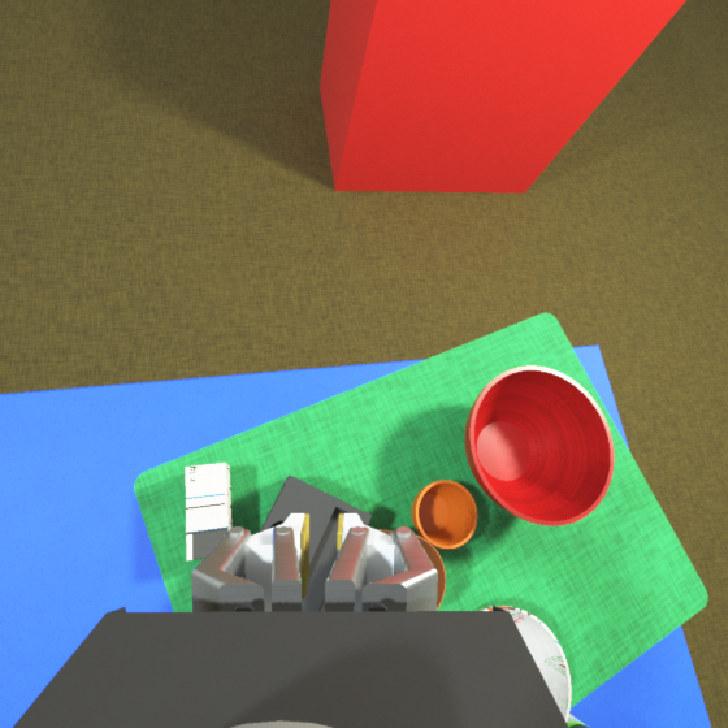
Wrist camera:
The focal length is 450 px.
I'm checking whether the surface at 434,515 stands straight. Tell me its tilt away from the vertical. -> 90°
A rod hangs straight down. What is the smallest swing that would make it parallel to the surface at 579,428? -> 22°
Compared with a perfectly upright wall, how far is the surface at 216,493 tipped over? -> 90°
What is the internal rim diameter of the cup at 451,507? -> 0.065 metres
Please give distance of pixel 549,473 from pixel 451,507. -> 0.134 metres
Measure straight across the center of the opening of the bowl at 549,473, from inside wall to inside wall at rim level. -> 0.167 metres
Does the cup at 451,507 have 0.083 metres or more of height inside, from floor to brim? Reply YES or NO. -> NO
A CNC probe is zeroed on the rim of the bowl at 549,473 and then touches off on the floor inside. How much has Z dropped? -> 0.090 metres
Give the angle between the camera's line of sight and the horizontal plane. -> 69°
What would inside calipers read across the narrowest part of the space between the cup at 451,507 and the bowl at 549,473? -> 0.014 metres
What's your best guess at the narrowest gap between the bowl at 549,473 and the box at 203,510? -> 0.257 metres
